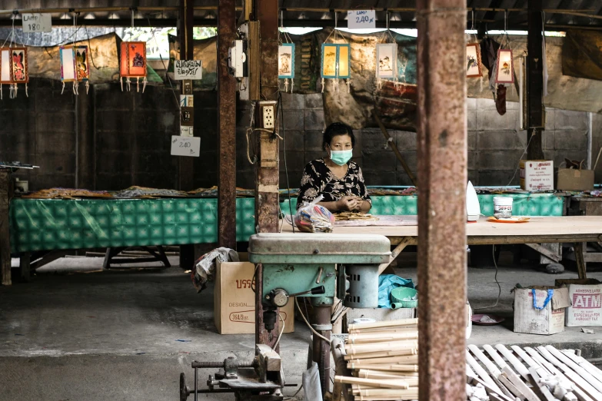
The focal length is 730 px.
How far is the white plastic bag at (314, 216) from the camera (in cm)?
538.7
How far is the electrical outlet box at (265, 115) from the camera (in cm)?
537.5
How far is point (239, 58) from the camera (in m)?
5.359
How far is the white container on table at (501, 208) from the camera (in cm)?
647.7
